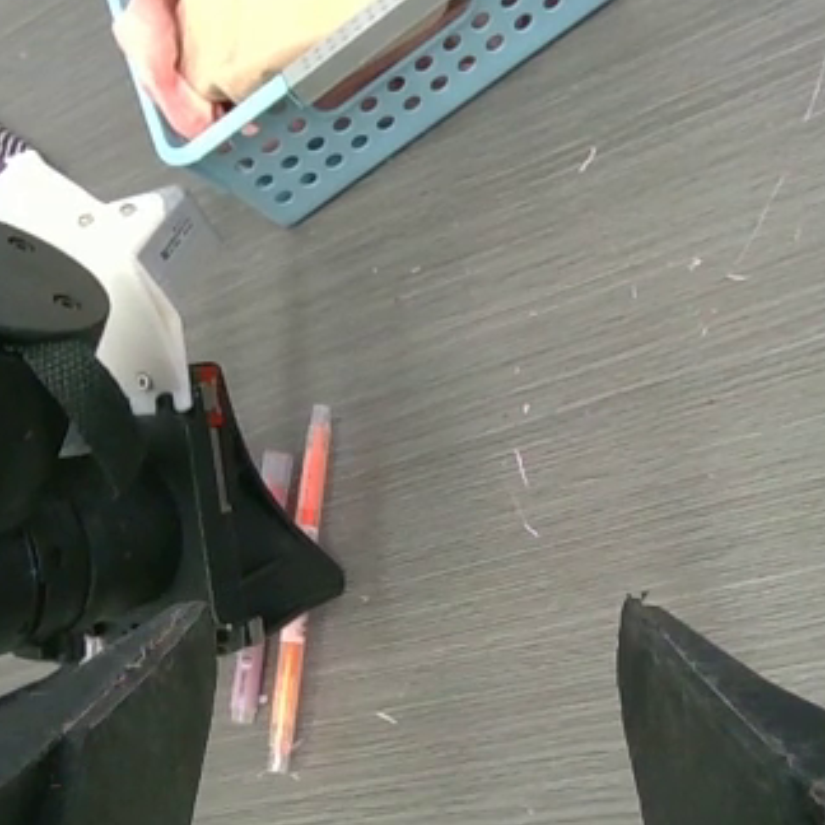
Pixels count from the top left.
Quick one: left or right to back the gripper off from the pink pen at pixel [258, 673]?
right
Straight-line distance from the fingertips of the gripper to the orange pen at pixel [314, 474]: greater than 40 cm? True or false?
false
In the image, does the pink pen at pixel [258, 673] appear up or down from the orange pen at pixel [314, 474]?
down
